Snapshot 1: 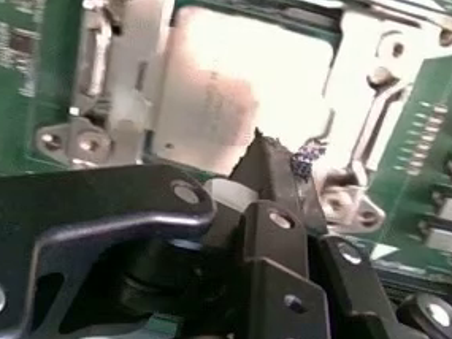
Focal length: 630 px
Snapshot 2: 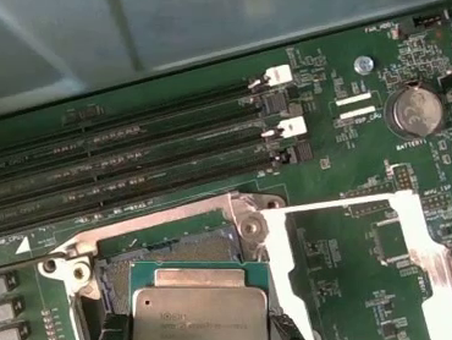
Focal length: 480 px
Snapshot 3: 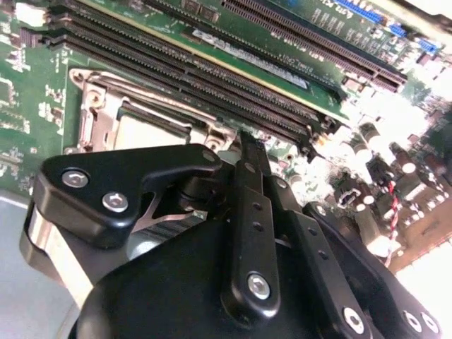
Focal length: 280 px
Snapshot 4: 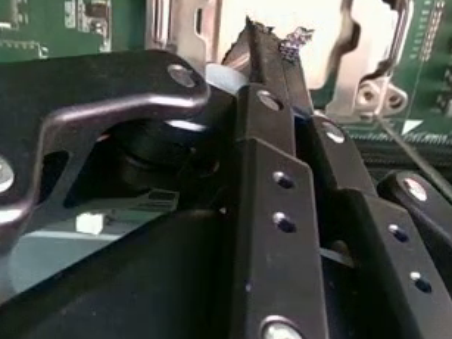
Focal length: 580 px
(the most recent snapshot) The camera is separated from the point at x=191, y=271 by 7.9 centimetres.
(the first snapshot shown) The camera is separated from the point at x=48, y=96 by 17.4 centimetres.
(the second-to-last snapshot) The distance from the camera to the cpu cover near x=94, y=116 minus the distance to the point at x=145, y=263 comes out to 9.5 centimetres.
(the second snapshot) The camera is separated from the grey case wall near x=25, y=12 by 9.6 centimetres.
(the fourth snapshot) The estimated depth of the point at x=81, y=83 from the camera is 9.5 centimetres.
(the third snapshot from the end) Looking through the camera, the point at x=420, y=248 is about 15.8 centimetres away.
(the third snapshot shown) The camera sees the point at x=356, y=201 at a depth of 16.9 centimetres.
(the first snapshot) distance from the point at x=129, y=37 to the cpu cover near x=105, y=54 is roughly 0.8 centimetres
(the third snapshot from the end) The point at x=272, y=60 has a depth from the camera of 20.1 centimetres.
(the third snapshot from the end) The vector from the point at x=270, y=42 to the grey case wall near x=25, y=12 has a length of 11.7 centimetres.
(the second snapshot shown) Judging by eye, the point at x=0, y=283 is 18.4 centimetres from the camera.
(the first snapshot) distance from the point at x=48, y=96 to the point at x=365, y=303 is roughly 10.8 centimetres
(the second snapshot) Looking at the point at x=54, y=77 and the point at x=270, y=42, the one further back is the point at x=270, y=42.
